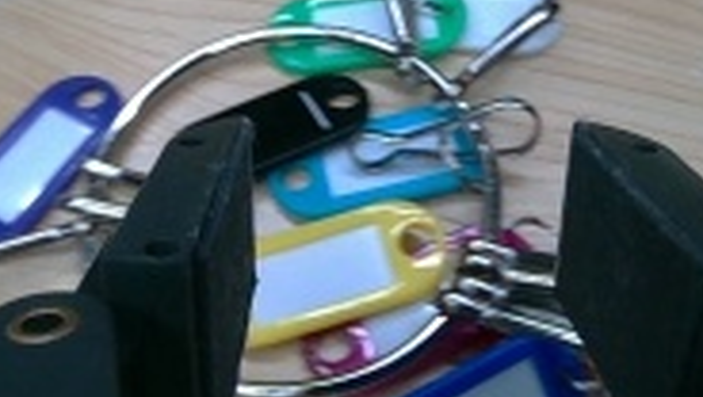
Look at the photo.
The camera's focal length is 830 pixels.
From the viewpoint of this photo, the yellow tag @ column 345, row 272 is 163 mm away.
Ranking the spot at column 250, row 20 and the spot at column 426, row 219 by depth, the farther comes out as the spot at column 250, row 20.
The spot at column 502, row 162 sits 181 mm from the camera.
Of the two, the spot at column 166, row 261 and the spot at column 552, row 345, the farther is the spot at column 552, row 345.
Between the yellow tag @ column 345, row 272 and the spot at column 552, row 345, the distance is 41 mm.
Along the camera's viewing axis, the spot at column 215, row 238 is 81 mm out.
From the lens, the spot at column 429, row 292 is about 160 mm away.
